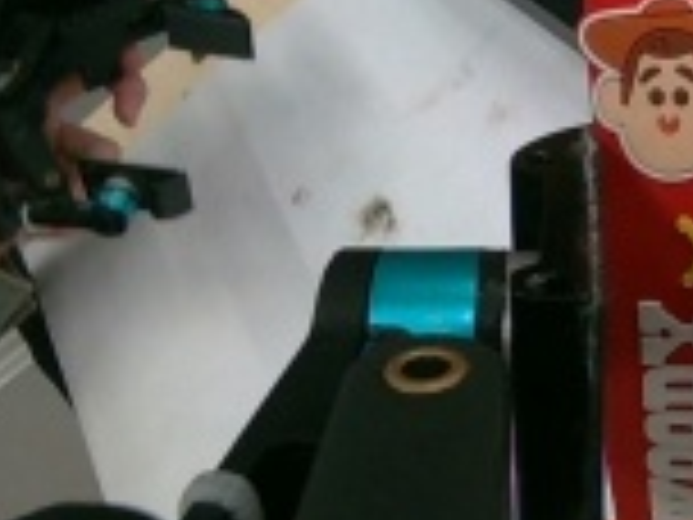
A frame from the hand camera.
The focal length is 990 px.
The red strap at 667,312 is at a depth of 10.5 cm.
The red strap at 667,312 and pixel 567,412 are 3.3 cm apart.
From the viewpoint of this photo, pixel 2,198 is 40.9 cm away.
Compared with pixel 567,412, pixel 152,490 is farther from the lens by 38.3 cm.
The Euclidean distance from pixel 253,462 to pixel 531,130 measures 37.2 cm.
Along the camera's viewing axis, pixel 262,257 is 49.1 cm out.
